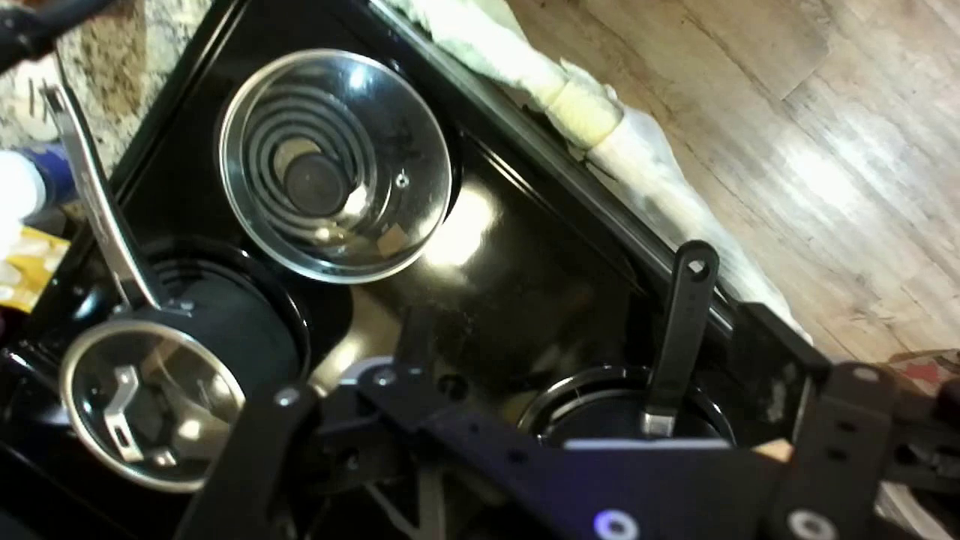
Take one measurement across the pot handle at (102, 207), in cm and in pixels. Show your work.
Physical size ≈ 17.4 cm
Endpoints: (47, 87), (148, 305)
Size in pixels = √((148 - 47)² + (305 - 87)²) = 240 px
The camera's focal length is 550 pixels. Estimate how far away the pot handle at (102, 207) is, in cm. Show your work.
Depth = focal length · physical size / size in pixels = 550 · 17.4 / 240 = 39.9 cm
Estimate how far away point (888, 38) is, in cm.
121.7
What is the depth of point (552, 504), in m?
0.073
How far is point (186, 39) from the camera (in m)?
0.534
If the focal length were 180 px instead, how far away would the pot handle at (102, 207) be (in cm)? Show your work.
Depth = focal length · physical size / size in pixels = 180 · 17.4 / 240 = 13.0 cm
